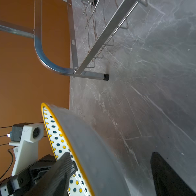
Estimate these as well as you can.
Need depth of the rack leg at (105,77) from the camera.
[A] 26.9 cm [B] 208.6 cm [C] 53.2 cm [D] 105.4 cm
[A]
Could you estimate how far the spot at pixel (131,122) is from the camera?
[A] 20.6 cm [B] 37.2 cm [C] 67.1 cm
[A]
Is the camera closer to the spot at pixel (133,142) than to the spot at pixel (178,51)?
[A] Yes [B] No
[B]
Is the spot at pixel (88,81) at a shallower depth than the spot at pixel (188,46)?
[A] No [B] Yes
[A]
